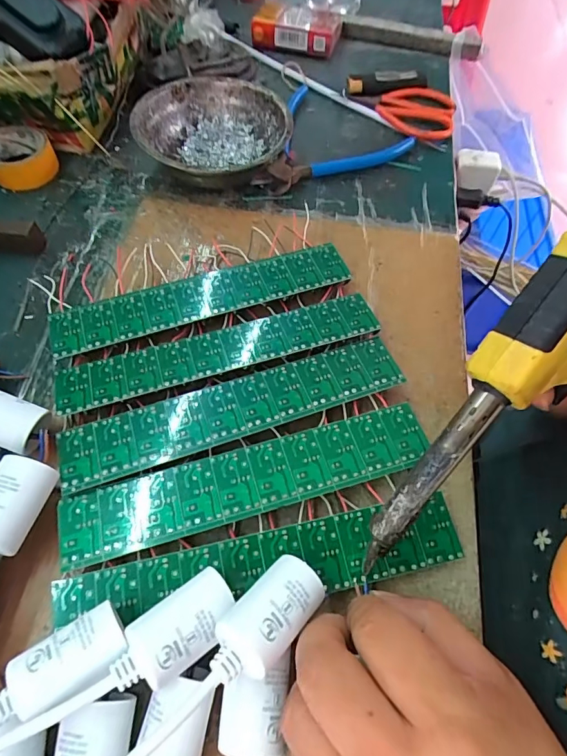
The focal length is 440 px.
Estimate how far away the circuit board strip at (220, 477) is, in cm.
24.2
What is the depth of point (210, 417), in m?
0.259
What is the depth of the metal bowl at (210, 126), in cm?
37.5
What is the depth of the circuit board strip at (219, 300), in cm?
30.7
